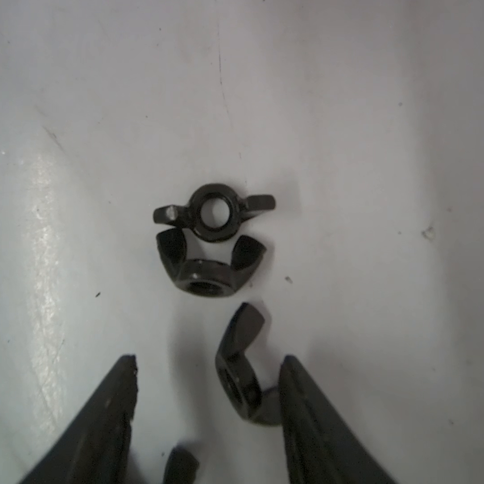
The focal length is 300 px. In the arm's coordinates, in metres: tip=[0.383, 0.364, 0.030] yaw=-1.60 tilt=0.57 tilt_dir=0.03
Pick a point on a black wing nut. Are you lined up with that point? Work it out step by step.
Black wing nut: at (239, 366)
Going straight down, the gripper lands at: (210, 358)
Offset right in the image: about 0.010 m
Offset up in the image: about 0.002 m
Image right, in the arm's axes = (cos(yaw), sin(yaw)) = (cos(-1.60), sin(-1.60)) = (-0.029, -1.000)
Image up, in the arm's axes = (-sin(yaw), cos(yaw)) = (1.000, -0.029)
Move = offset right * image right + offset up * image up = 0.010 * (-0.029, -1.000) + 0.002 * (1.000, -0.029) = (0.002, -0.010) m
Target = tip + move = (0.383, 0.364) + (0.002, -0.010) = (0.385, 0.354) m
Distance to move = sqrt(0.002^2 + (-0.010)^2) = 0.010 m
Lined up (within 0.02 m)? 0.010 < 0.02, so yes
